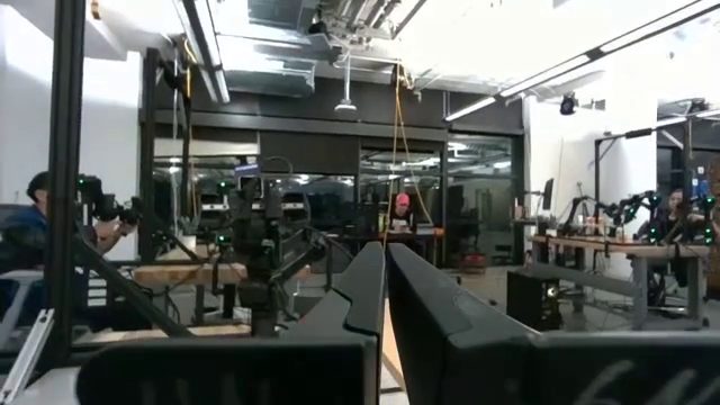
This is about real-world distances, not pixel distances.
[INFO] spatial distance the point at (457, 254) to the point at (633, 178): 2.16 m
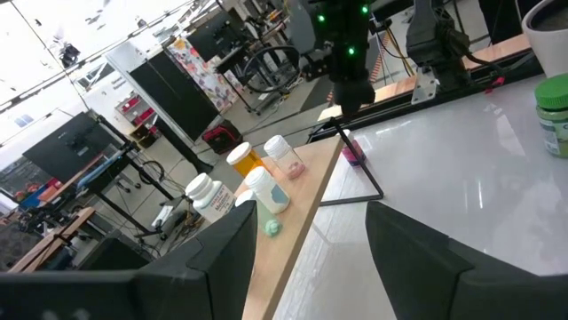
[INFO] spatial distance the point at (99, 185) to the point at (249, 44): 2.51 m
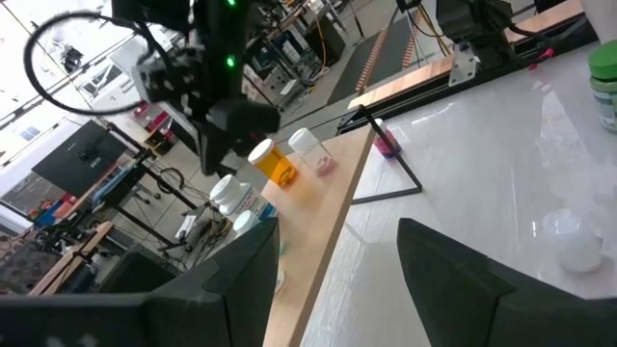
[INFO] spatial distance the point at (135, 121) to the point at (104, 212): 1.67 m
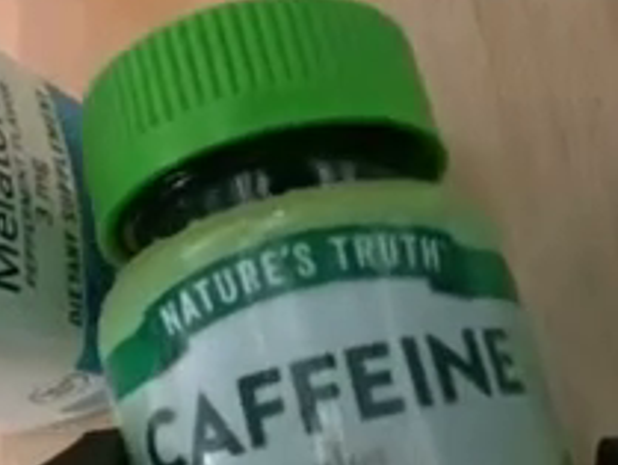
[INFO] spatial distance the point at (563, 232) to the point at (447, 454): 0.05 m
